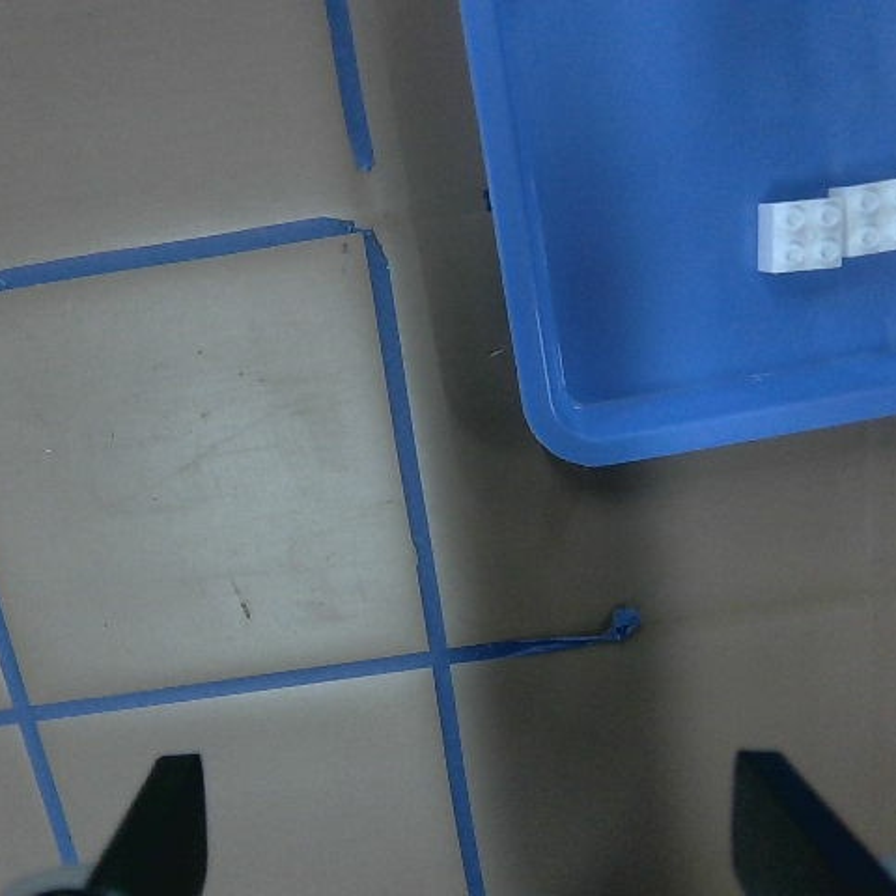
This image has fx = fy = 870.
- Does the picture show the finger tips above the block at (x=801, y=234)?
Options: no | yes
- no
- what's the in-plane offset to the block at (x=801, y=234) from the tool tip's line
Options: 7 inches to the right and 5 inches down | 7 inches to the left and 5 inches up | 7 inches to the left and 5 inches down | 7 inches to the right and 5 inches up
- 7 inches to the right and 5 inches up
